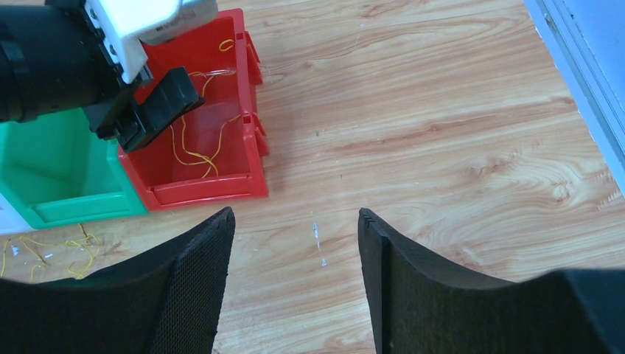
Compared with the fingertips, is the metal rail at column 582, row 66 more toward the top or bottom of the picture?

top

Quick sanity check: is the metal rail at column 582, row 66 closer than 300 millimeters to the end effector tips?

no

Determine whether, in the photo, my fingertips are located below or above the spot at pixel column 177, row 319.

above

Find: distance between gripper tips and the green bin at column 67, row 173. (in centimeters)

33.7 centimeters

